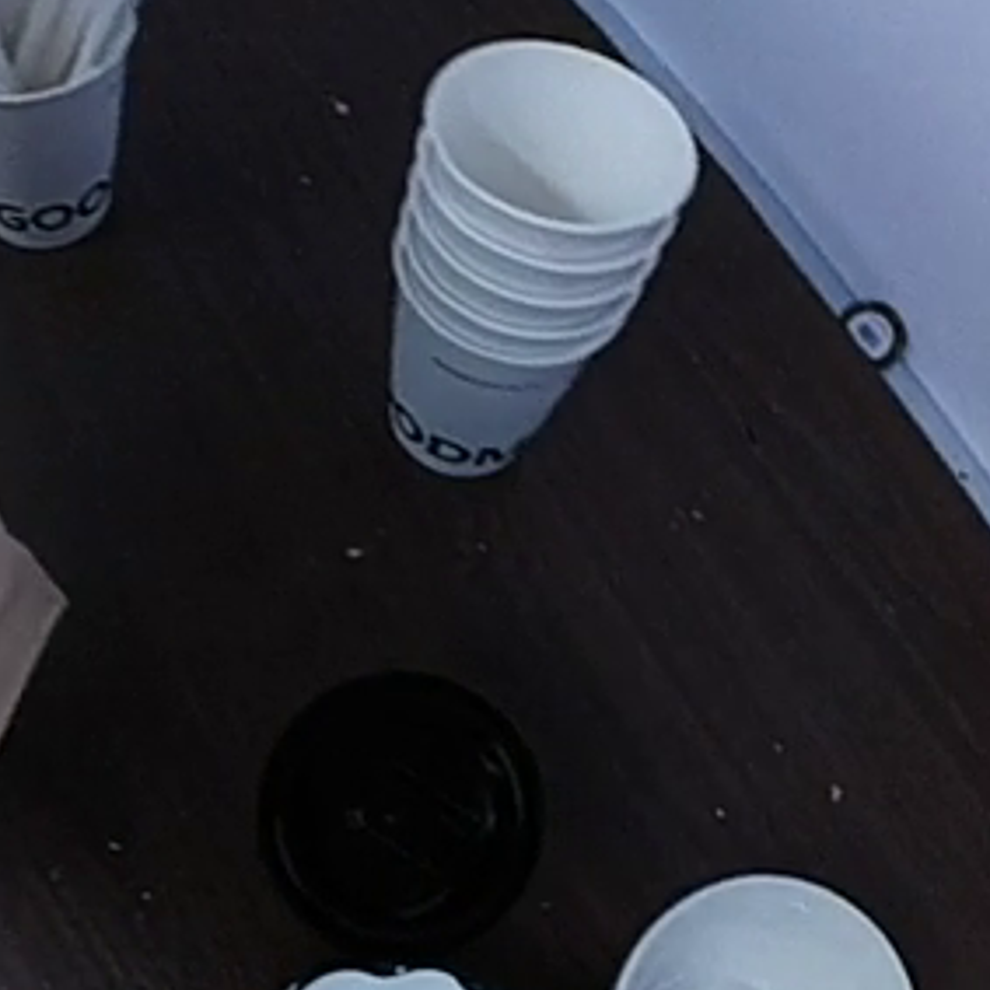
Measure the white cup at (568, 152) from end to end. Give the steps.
Real span ≈ 8.8 cm
Edge pixels: (424, 130), (694, 172)
Span in the image = √((694 − 424)² + (172 − 130)²) = 273 px
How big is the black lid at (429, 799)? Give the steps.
Real span ≈ 8.7 cm
Edge pixels: (276, 876), (526, 751)
Span in the image = √((526 − 276)² + (876 − 751)²) = 280 px
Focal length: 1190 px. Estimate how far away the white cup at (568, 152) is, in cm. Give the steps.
Distance = focal length × real span / span in the image = 1190 × 8.8 / 273 = 38.4 cm
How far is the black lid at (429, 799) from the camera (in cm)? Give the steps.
Distance = focal length × real span / span in the image = 1190 × 8.7 / 280 = 37.0 cm
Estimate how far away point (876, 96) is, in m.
0.551
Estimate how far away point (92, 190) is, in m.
0.486
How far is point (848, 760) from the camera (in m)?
0.493
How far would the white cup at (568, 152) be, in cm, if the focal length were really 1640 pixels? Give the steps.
Distance = focal length × real span / span in the image = 1640 × 8.8 / 273 = 52.9 cm
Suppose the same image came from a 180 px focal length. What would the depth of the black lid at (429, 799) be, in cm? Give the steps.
Distance = focal length × real span / span in the image = 180 × 8.7 / 280 = 5.6 cm
